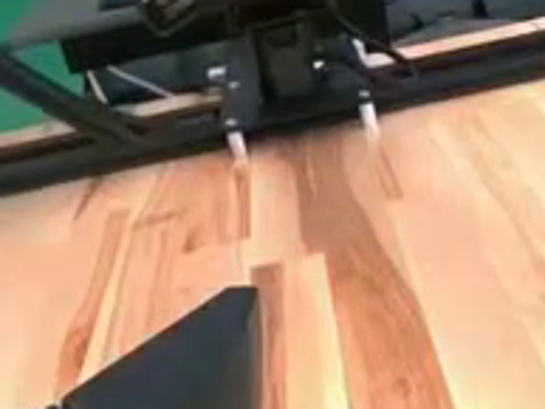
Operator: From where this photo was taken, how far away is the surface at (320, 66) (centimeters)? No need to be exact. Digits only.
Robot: 76
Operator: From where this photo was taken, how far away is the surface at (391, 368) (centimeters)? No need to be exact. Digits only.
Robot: 42
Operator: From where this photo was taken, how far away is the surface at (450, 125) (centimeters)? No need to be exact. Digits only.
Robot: 68
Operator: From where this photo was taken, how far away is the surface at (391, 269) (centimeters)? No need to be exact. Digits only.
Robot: 50
